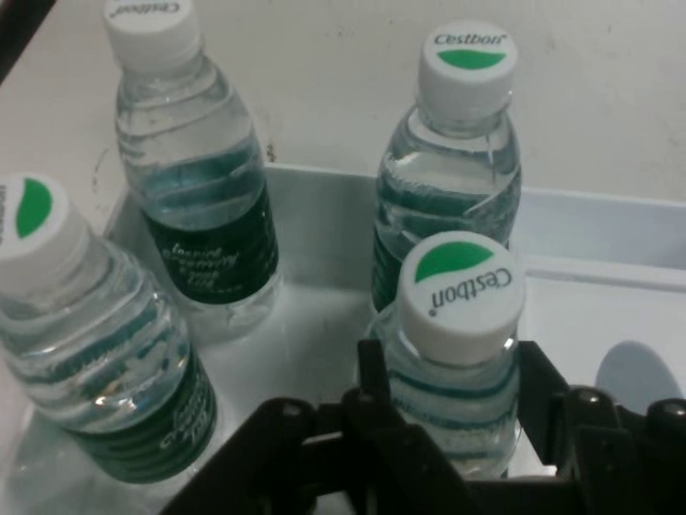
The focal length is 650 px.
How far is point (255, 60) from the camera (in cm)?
50.9
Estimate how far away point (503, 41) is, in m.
0.21
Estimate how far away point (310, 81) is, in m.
0.49
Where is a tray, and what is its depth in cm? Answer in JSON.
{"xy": [303, 348], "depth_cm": 36.1}
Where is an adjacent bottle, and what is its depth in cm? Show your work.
Pixel: (448, 172)
Endpoints: (380, 163), (519, 171)
Span in pixels = √((519 - 380)² + (171 - 163)²) = 139 px
Physical span ≈ 5.4 cm
Distance from the camera = focal length · physical span / span in pixels = 650 · 5.4 / 139 = 25.3 cm
